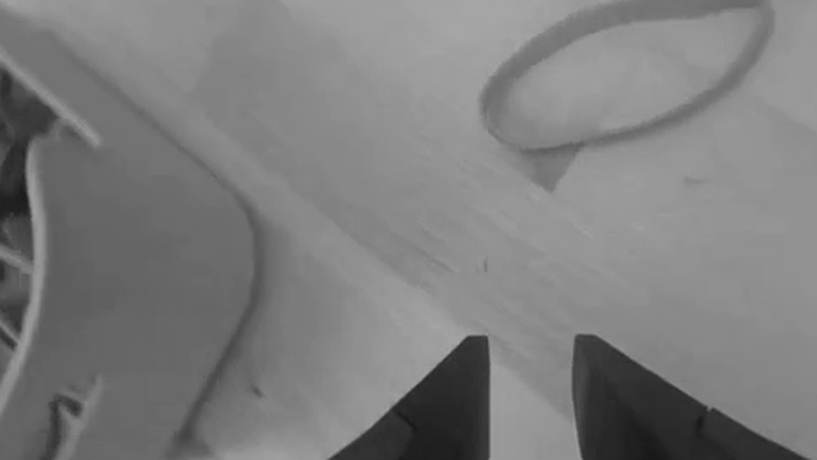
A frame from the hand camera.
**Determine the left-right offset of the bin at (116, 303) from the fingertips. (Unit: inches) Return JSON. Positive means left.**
{"left_in": 3.8}

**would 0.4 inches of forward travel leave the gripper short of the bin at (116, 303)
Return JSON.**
{"estimate": true}

